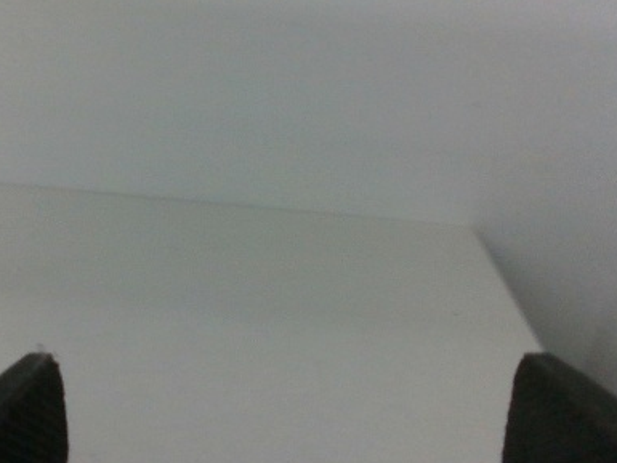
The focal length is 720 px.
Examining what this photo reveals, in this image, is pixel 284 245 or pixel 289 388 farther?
pixel 284 245

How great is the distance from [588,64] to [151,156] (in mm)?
375

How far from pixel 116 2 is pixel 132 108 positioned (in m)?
0.09

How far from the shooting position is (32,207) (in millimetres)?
596

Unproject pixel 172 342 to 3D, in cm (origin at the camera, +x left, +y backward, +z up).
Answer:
(8.5, -45.0, -7.0)

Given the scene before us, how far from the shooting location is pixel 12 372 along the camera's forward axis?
10.3 centimetres

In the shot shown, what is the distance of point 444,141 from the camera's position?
64.3cm

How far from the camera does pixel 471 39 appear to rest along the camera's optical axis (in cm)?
60.5

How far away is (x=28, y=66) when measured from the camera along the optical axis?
1.900 ft

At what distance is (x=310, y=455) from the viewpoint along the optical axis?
0.38 meters

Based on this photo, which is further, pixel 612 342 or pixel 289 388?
pixel 612 342

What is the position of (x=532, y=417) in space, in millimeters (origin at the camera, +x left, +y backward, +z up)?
(-34, -114, -28)

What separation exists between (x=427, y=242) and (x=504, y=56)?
0.546 ft

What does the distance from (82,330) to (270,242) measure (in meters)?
0.19

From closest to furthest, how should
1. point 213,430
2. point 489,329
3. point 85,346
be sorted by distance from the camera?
point 213,430 < point 85,346 < point 489,329

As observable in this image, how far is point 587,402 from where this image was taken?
10.2 cm

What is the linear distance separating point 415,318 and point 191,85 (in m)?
0.26

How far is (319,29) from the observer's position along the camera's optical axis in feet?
1.93

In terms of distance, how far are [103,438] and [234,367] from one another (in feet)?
0.32

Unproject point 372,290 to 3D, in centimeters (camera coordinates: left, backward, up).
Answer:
(-4.8, -55.1, -4.4)

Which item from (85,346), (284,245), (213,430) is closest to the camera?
(213,430)

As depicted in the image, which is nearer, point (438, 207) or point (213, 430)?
point (213, 430)

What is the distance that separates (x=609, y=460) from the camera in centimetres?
9.4
